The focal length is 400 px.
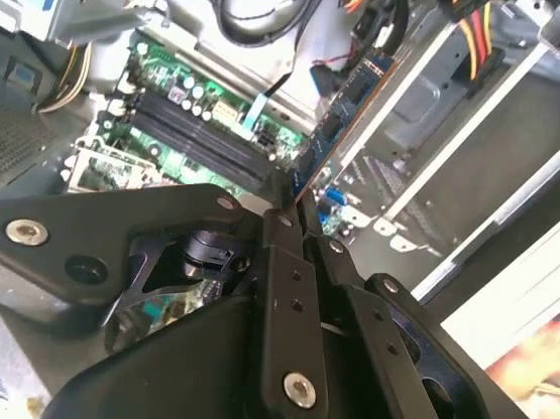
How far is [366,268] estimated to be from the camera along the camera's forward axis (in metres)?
0.34

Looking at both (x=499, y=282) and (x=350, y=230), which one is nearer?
(x=499, y=282)

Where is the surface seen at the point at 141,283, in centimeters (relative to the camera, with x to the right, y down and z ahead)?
(-3.3, 1.8, 9.4)

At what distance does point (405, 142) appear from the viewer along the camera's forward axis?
14.18 inches

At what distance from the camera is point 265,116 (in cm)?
33.7

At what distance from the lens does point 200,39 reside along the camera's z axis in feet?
1.04

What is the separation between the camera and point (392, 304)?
0.11m

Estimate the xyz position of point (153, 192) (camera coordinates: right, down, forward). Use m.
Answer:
(-0.032, -0.004, 0.100)

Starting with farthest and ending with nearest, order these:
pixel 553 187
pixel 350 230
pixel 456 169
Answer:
pixel 350 230, pixel 456 169, pixel 553 187

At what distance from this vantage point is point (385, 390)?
0.228ft

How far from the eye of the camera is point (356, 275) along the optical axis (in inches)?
4.52

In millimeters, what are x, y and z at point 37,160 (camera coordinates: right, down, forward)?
(-168, -34, 272)

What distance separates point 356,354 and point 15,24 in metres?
0.18

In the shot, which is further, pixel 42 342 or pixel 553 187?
pixel 553 187

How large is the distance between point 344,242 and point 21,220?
32.9 centimetres

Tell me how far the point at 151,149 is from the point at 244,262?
0.870 ft

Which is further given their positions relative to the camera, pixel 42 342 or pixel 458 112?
pixel 458 112

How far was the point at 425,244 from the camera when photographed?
0.764ft

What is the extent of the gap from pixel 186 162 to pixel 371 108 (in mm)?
191

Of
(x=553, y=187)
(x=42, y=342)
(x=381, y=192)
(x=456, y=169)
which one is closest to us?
(x=42, y=342)

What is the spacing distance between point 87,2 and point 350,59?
0.17 meters

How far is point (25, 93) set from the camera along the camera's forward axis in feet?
1.07
